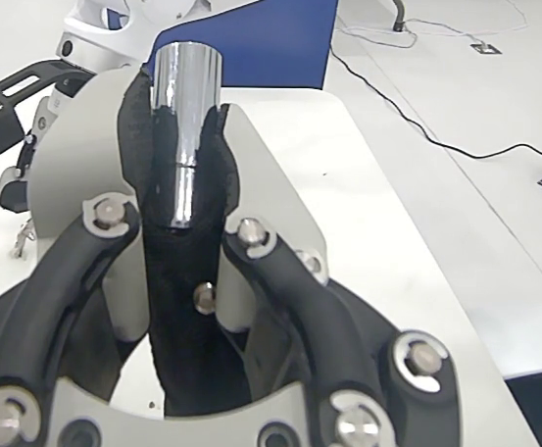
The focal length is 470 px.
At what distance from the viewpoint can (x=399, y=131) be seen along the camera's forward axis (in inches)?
75.01

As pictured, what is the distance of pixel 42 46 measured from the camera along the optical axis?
6.890 feet

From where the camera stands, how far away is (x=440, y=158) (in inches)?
71.18

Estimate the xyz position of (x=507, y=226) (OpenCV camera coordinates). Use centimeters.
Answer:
(70.5, 0.2, 157.6)

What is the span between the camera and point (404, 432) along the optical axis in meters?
0.077

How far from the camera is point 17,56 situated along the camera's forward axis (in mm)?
1997

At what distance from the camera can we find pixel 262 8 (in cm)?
75.7

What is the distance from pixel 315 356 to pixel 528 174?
193.5 cm

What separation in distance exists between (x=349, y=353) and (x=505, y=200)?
1.758 metres

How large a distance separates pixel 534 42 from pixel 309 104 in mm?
2529

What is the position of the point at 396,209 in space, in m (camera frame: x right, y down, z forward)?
(0.149, -0.019, 0.606)

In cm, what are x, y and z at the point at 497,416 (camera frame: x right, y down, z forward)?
(17.5, 14.7, 43.4)

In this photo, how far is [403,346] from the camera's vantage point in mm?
86

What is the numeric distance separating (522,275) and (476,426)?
3.750 feet

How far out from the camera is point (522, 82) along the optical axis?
2.316 m

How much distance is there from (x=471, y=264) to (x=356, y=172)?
92.1 centimetres

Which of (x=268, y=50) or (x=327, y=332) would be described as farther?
(x=268, y=50)

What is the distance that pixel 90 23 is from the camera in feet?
1.152

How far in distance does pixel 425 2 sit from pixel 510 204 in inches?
78.37
